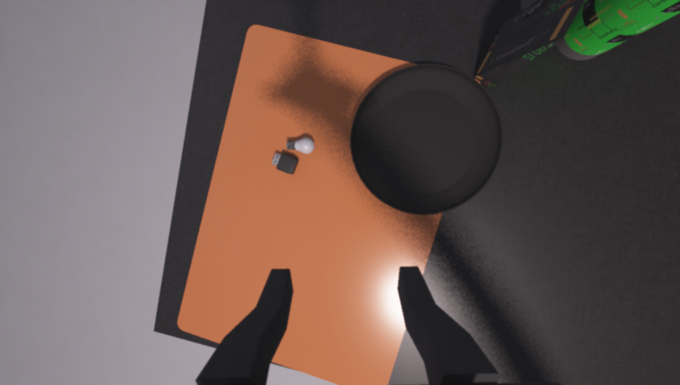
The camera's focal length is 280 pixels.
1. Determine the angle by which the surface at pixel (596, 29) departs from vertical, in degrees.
0°
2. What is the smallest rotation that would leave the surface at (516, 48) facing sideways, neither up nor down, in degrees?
12°
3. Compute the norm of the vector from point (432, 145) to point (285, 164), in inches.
7 in
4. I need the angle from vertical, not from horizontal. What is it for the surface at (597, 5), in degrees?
0°
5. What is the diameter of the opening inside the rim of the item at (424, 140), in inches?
7 in
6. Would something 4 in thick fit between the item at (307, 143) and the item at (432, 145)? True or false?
false
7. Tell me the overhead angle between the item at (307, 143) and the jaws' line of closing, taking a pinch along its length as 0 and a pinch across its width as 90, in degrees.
3°
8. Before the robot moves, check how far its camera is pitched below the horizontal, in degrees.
83°
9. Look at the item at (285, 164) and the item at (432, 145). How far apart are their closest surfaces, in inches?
3 in
